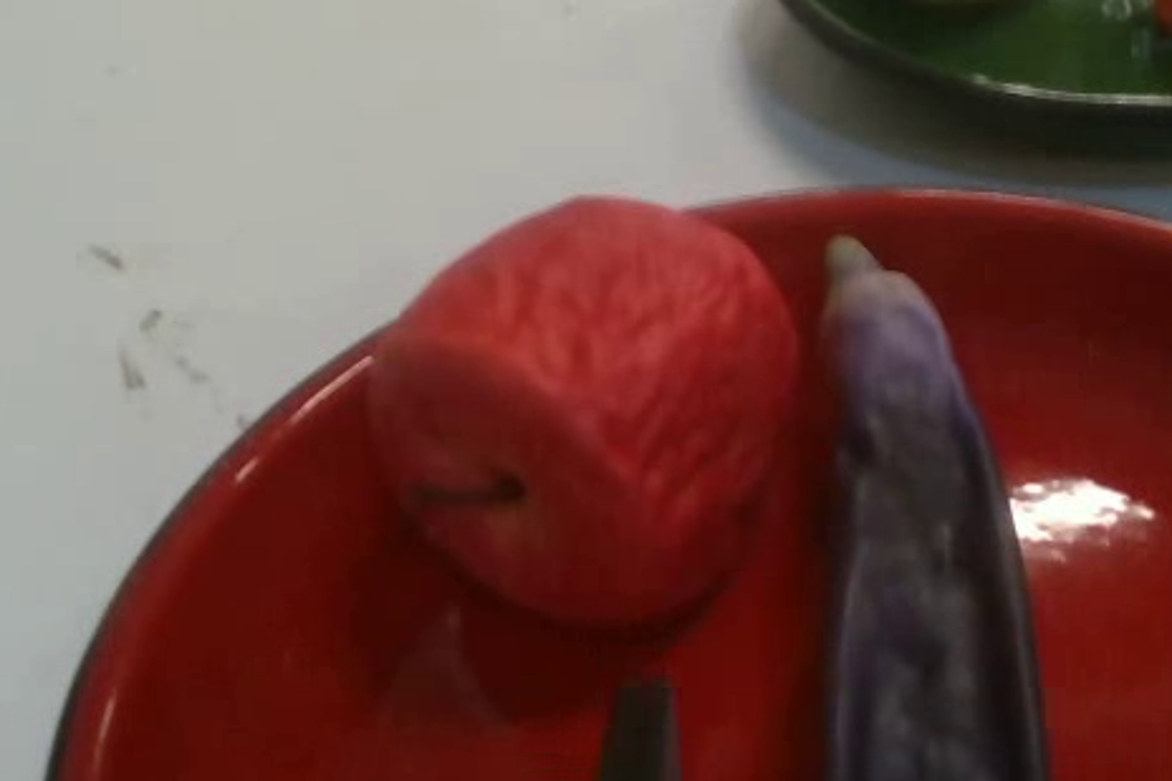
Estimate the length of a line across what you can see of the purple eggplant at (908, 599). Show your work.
Physical size ≈ 3.0 cm
Edges: (834, 599), (1029, 599)
Size in pixels = 1029 - 834 = 195 px
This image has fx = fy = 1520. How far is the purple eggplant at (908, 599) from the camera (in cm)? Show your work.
Distance from the camera = focal length * physical size / size in pixels = 1520 * 3.0 / 195 = 23.4 cm
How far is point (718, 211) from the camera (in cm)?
32.1
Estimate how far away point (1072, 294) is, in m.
0.312
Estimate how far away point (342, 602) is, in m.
0.277
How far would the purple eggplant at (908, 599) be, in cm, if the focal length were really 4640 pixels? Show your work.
Distance from the camera = focal length * physical size / size in pixels = 4640 * 3.0 / 195 = 71.4 cm
